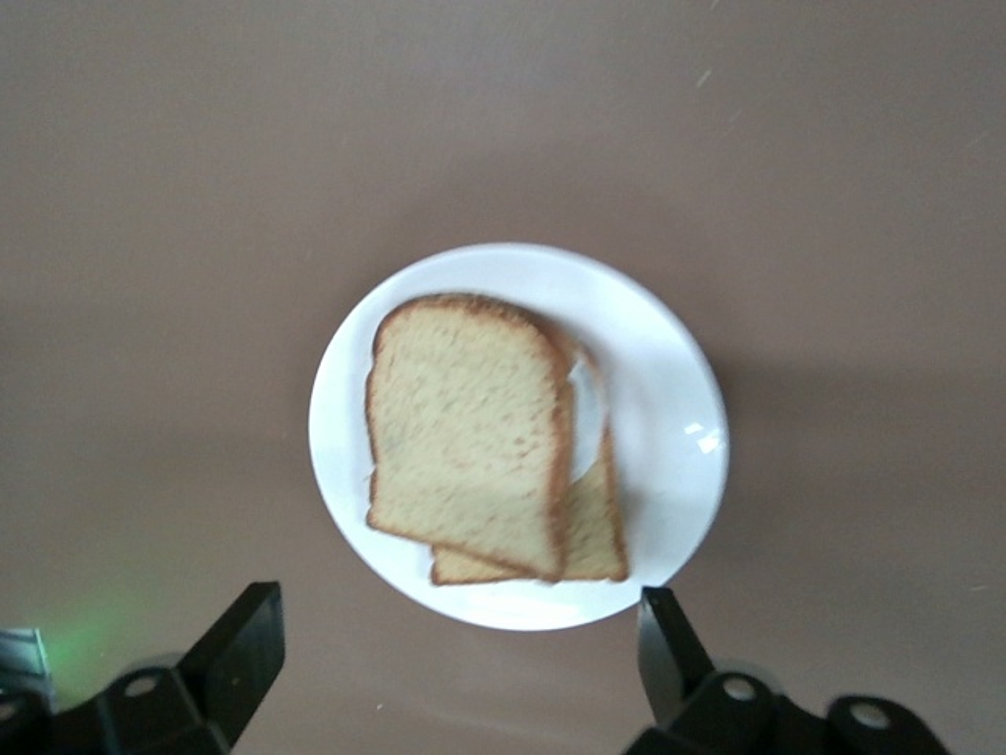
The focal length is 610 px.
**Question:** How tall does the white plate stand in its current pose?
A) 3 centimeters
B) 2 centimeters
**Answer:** A

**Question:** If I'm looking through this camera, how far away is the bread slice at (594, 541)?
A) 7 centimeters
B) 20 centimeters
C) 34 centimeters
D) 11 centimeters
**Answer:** C

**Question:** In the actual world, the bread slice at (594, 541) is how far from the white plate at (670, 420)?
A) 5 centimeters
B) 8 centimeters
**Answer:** B

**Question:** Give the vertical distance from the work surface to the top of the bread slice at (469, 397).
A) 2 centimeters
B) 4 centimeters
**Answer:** B

